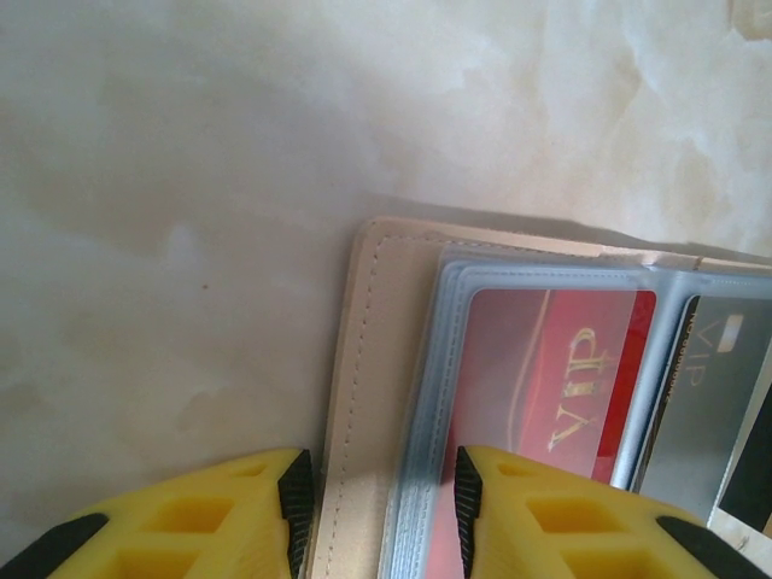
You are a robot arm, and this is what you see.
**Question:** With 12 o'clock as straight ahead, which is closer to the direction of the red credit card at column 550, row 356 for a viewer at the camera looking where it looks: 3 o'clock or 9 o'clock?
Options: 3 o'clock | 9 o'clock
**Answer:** 3 o'clock

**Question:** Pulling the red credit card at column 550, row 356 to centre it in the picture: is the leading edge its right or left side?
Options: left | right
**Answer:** left

